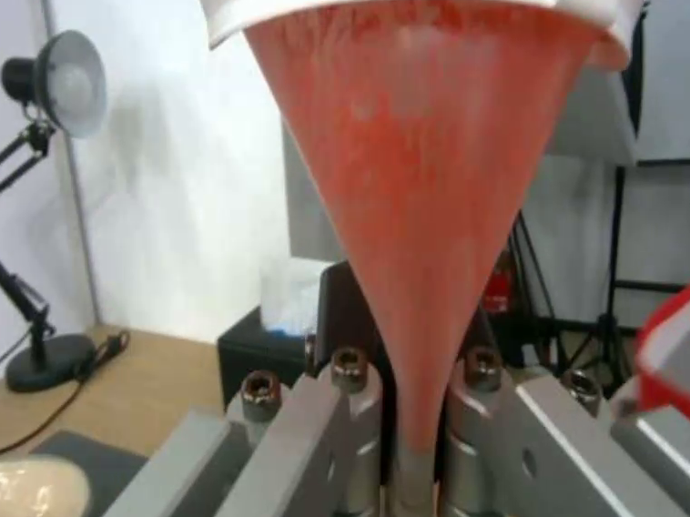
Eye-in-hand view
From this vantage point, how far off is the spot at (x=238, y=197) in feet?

about 2.7 feet

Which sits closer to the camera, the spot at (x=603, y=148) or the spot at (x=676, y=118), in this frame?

the spot at (x=603, y=148)

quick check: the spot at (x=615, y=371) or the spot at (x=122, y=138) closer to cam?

the spot at (x=122, y=138)

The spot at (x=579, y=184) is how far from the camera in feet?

about 8.9 feet

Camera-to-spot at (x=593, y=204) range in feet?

about 8.8 feet

